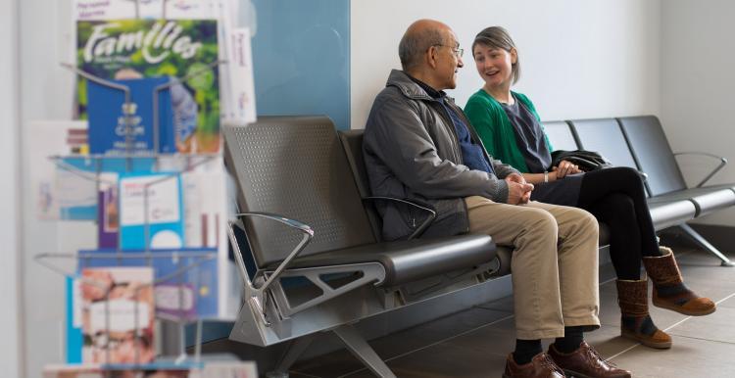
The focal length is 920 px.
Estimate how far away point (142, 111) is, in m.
1.495
